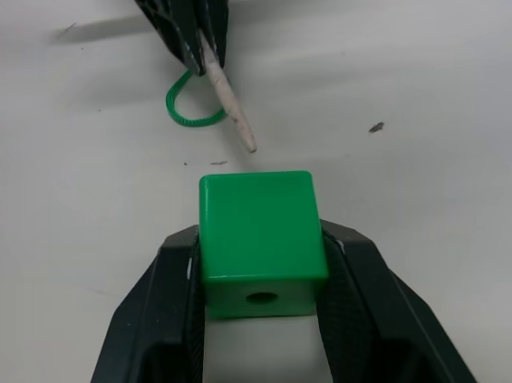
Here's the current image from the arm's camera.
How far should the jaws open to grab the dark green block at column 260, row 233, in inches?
1.0 in.

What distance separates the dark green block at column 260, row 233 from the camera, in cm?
7.9 cm.

